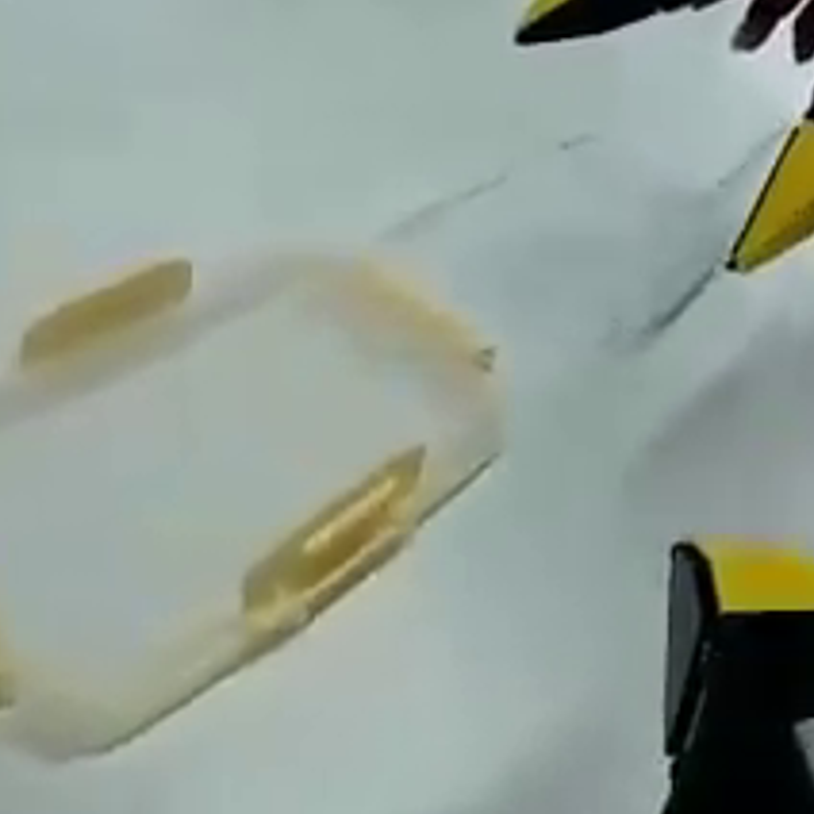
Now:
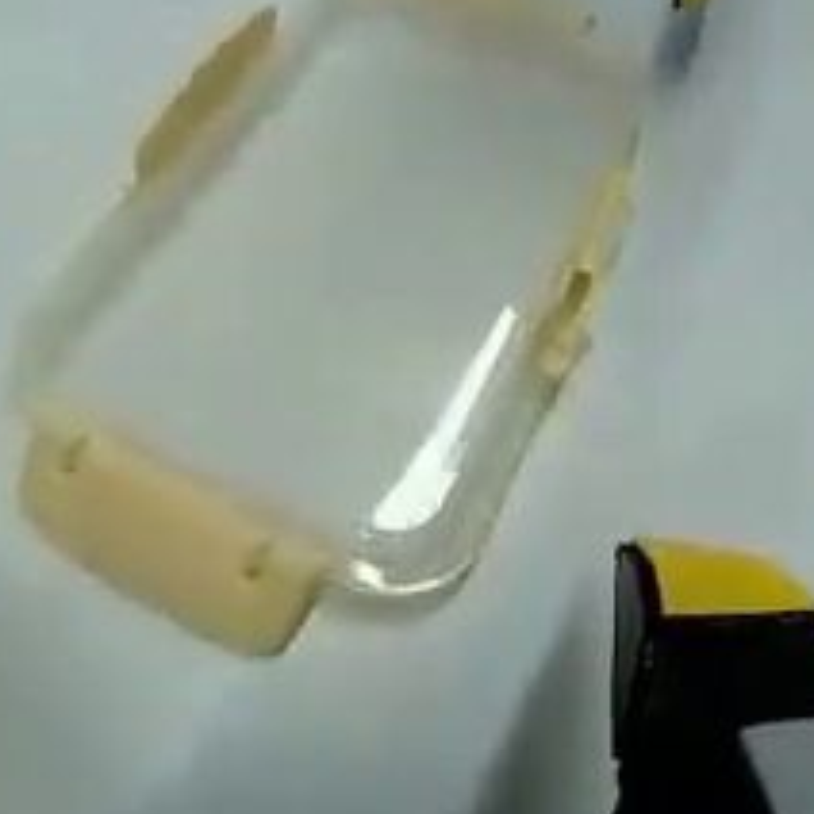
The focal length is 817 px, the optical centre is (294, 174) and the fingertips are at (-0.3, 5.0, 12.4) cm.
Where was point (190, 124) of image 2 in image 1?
[79, 333]
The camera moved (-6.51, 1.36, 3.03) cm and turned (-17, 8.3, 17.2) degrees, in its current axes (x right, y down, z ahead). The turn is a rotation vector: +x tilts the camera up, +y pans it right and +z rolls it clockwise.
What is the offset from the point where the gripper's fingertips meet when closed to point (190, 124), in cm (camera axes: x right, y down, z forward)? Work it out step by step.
In image 1: (79, 333)
Lens distortion: small
Without the rotation = (79, 333) rotated by (17, -8.3, -17.2) degrees = (-23, 169)
Disparity in x = -23 - 190 = -213 px
Pixels from centre = -23 - 294 = -317 px
Depth = (focal length * move right - pixels from centre * move ahead) / disparity = (817 * (-6.51) - (-317) * 3.03) / (-213) = (-5318.67 - (-960.51)) / (-213) = -4358.16 / (-213) = 20.5 cm
Right of the camera = (x - centre x) * depth / focal length = (190 - 294) * 20.5 / 817 = -2.6 cm
Down from the camera = (y - centre y) * depth / focal length = (124 - 174) * 20.5 / 817 = -1.3 cm
Offset = (right, down, depth) - fingertips = (-2.6, -1.3, 20.5) - (-0.3, 5.0, 12.4) = (-2.3, -6.3, 8.1) cm
Is that point where the fingertips would close? no
